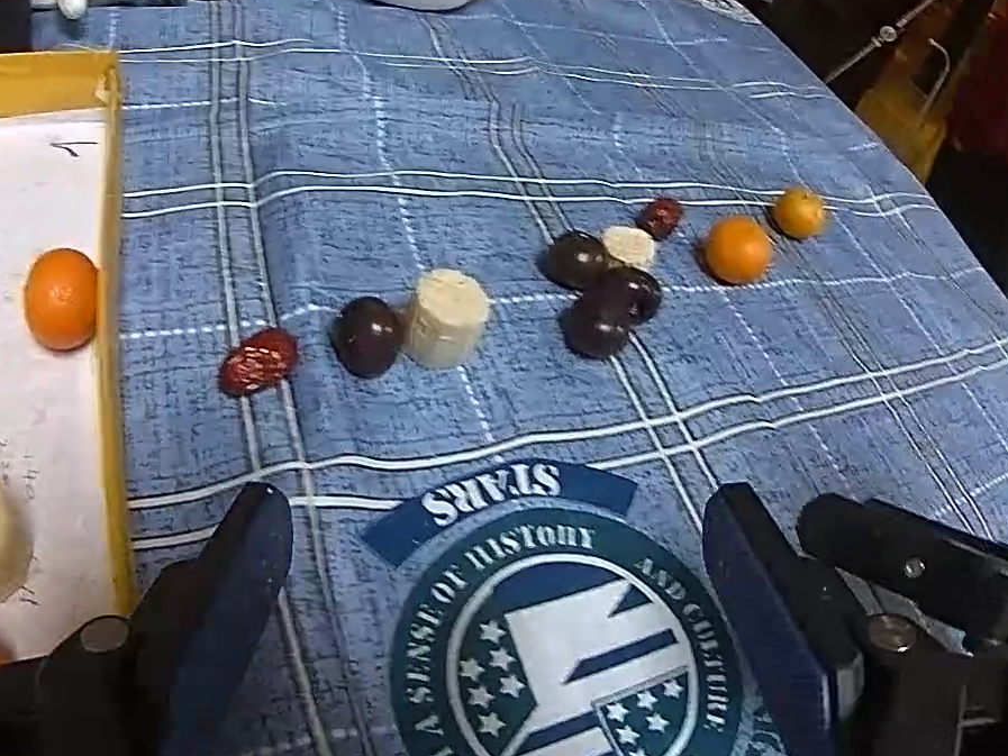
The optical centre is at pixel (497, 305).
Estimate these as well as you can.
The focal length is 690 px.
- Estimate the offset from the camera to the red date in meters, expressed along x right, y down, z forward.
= (-0.082, 0.019, 0.227)
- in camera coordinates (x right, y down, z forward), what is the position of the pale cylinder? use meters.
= (-0.018, 0.003, 0.244)
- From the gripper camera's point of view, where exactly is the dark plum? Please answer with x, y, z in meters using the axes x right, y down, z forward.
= (-0.046, 0.009, 0.240)
